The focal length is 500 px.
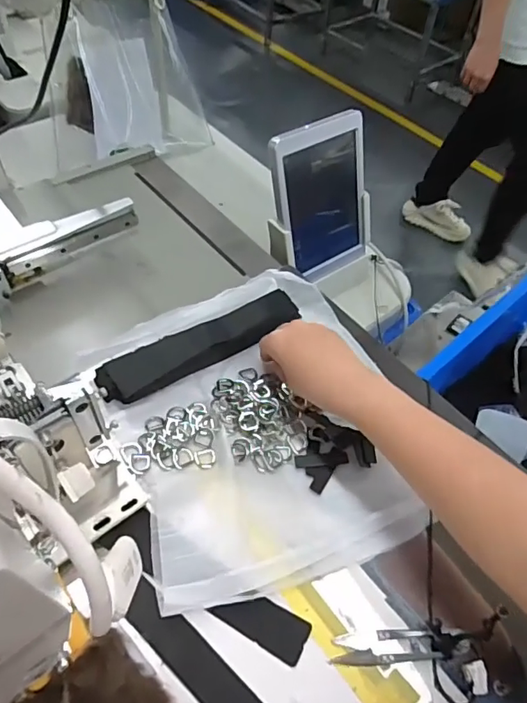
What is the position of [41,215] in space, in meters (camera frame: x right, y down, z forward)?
(-0.293, -0.179, 0.663)

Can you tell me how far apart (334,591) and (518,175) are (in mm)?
1558

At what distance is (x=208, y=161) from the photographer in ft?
3.286

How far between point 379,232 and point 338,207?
58.44 inches

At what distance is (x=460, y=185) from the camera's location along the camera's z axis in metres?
1.890

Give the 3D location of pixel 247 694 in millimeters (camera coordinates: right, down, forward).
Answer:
(-11, 248, 364)

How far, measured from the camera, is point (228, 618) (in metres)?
0.389

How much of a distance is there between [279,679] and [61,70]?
2.963ft

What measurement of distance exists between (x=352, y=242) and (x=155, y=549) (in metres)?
0.519

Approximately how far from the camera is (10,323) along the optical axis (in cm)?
54.4

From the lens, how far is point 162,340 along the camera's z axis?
513mm

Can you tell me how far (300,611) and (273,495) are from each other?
0.096m

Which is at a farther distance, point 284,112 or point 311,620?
point 284,112

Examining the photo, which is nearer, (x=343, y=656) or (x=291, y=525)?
(x=343, y=656)

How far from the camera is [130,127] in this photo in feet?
2.869

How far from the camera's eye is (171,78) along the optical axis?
3.017 ft

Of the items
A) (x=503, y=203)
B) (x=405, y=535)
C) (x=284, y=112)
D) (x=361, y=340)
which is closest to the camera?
(x=405, y=535)

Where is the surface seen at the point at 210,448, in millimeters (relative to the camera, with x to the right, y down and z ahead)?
(-50, 90, 467)

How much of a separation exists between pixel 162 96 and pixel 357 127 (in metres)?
0.468

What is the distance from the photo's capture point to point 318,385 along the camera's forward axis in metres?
0.428

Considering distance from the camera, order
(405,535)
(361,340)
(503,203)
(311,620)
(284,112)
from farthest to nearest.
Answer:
(284,112) > (503,203) > (361,340) > (405,535) > (311,620)

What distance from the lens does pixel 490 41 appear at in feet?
4.222

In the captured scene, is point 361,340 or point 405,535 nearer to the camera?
point 405,535
